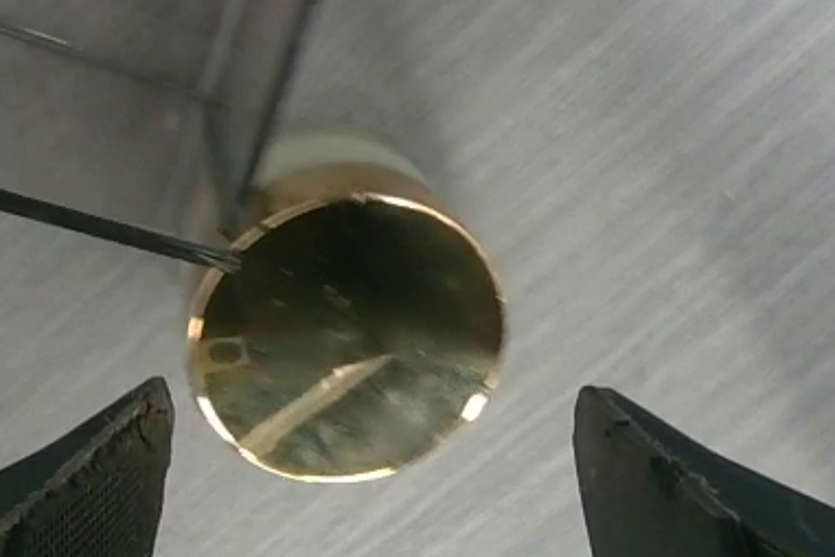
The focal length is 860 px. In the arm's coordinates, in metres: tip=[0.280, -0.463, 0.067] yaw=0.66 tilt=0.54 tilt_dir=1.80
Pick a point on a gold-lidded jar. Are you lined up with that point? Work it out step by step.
Gold-lidded jar: pixel (347, 349)
Where the gripper would land: (379, 391)
Offset right in the picture ≈ -0.005 m
Offset up in the picture ≈ 0.009 m
Picture right, in the arm's axes = (cos(yaw), sin(yaw)) = (cos(0.66), sin(0.66)) = (0.790, 0.613)
Picture up, in the arm's axes = (-sin(yaw), cos(yaw)) = (-0.613, 0.790)
Move = offset right * picture right + offset up * picture up = -0.005 * (0.790, 0.613) + 0.009 * (-0.613, 0.790) = (-0.009, 0.004) m
Target = tip + move = (0.280, -0.463) + (-0.009, 0.004) = (0.271, -0.459) m
Distance to move = sqrt((-0.009)^2 + 0.004^2) = 0.010 m
Lined up (within 0.02 m)? 0.010 < 0.02, so yes
